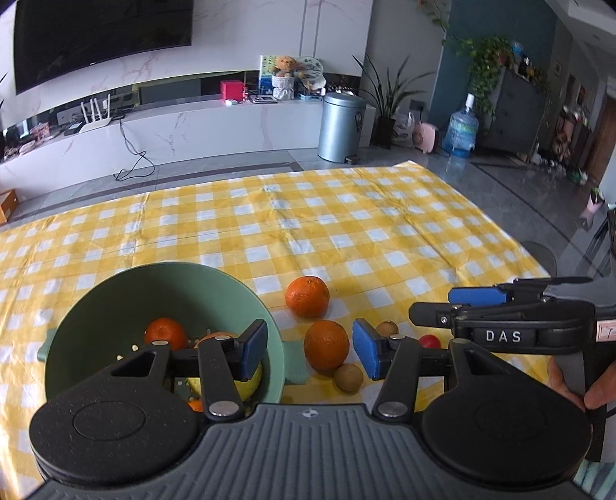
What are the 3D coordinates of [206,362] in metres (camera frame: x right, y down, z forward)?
(-0.032, 0.033, 0.082)

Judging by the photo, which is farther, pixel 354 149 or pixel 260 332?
pixel 354 149

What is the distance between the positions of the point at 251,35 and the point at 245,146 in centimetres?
74.4

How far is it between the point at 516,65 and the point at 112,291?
3457 millimetres

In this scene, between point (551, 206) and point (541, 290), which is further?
point (551, 206)

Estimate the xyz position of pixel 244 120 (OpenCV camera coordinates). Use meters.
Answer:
(-0.377, -0.791, 1.509)

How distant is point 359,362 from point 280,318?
0.10m

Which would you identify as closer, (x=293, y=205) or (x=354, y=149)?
(x=293, y=205)

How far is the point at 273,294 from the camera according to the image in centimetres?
33.2

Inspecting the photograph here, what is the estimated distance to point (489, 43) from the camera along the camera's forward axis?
1.64 meters

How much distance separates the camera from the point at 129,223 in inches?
15.94

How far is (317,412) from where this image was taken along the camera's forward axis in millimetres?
57

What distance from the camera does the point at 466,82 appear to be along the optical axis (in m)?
2.03

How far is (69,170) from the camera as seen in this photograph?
1.19 metres

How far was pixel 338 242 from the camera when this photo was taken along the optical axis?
418 millimetres

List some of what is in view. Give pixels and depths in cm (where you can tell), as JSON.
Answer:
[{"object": "yellow-green apple", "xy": [252, 379]}, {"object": "small red fruit", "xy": [429, 340]}, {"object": "green colander bowl", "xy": [96, 304], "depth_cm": 20.5}]

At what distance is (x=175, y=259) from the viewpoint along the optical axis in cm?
35.7

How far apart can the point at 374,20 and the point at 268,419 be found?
2.31 m
